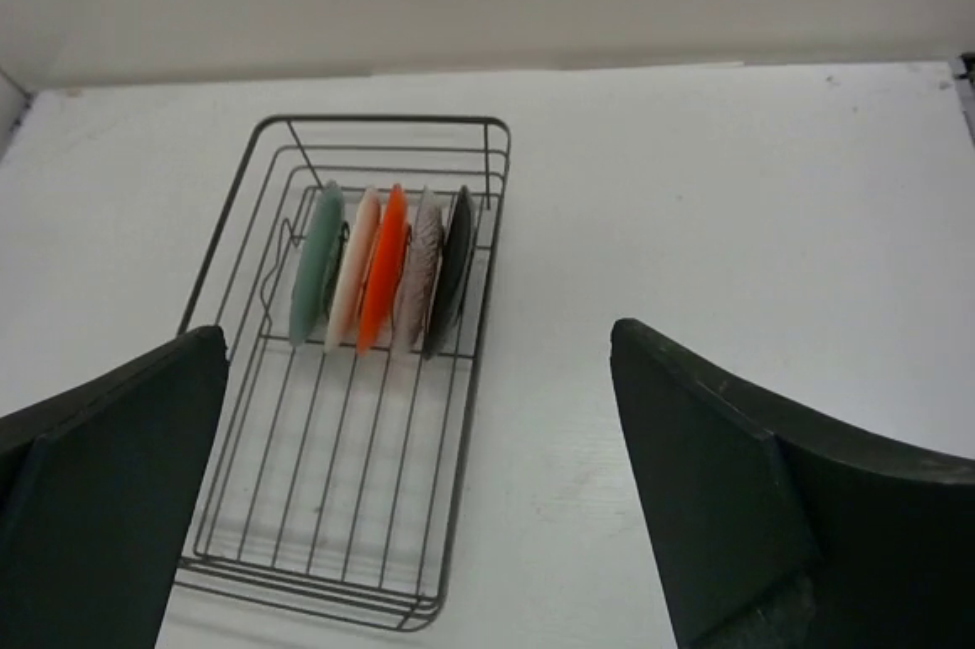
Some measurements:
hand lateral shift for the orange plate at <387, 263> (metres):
left by 0.035
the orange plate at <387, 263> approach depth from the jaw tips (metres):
0.244
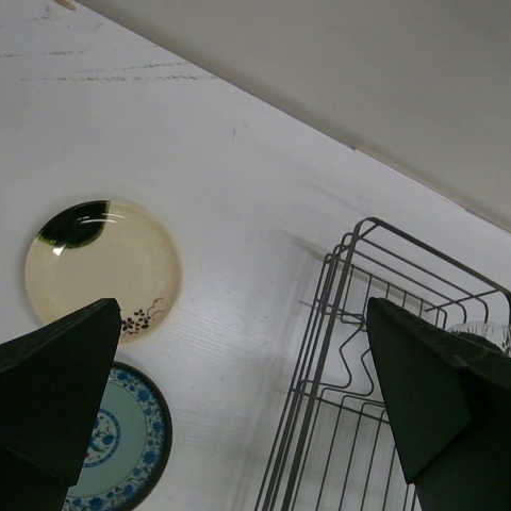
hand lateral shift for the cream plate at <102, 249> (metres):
left by 0.153
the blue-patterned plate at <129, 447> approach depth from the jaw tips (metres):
0.033
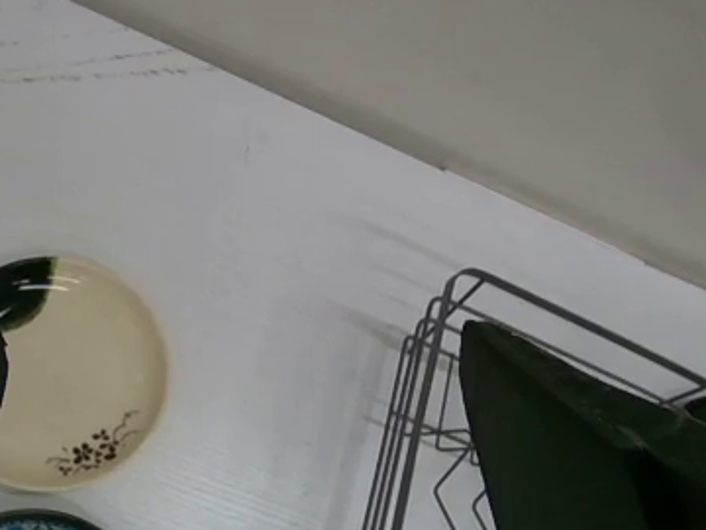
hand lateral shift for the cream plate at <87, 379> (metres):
left by 0.105
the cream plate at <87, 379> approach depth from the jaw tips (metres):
0.172
